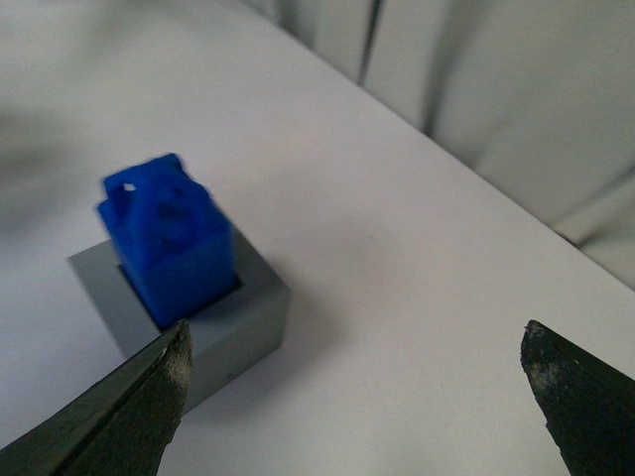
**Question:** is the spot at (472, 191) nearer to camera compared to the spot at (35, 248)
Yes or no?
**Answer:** no

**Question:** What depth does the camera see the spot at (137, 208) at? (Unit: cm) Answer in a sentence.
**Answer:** The photo places the spot at (137, 208) at a depth of 15.5cm.

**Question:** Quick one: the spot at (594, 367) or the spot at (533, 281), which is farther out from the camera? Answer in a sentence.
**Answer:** As for the spot at (533, 281) and the spot at (594, 367), the farther away is the spot at (533, 281).

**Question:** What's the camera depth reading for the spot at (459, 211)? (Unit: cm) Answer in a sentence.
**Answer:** The spot at (459, 211) has a depth from the camera of 41.3cm.

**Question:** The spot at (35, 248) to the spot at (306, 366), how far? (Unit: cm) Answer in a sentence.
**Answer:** The straight-line distance between the spot at (35, 248) and the spot at (306, 366) is 23.5cm.

